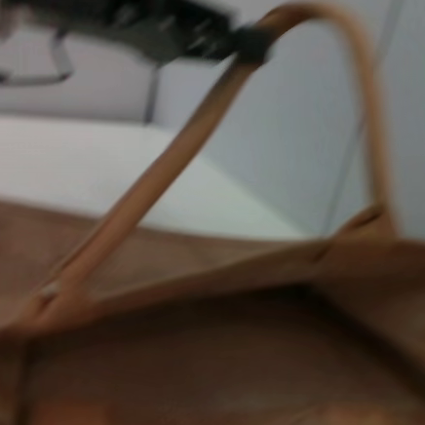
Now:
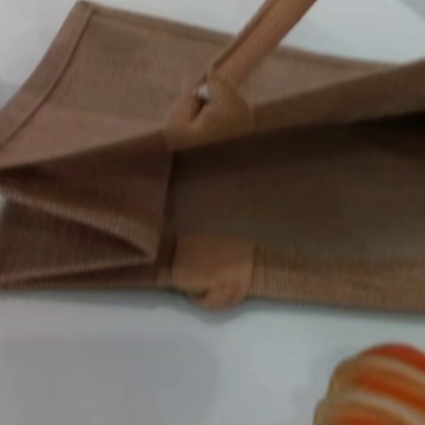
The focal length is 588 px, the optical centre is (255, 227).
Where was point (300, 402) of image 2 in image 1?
out of view
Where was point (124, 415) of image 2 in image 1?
out of view
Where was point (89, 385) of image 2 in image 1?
out of view
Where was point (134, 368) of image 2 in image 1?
out of view
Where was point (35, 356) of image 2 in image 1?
out of view
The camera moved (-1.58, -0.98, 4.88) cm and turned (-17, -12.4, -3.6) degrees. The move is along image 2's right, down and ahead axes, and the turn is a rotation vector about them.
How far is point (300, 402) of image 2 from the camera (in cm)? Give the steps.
In image 1: out of view, so can't triangulate
Depth by eye ~ 23.7 cm
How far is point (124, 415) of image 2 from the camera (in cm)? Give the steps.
In image 1: out of view, so can't triangulate
Depth by eye ~ 22.0 cm
